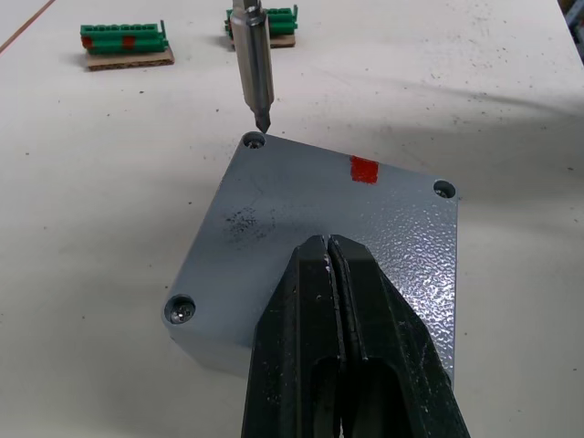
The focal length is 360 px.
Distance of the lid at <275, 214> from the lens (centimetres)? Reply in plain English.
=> Looks like 10.9 centimetres.
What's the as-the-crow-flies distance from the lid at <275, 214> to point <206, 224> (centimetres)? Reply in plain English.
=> roughly 2.0 centimetres
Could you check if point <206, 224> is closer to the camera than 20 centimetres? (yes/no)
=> yes
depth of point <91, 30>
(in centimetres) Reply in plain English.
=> 20.8 centimetres, roughly.
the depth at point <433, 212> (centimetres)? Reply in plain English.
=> Depth: 11.5 centimetres.
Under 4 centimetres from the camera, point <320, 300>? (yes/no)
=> no
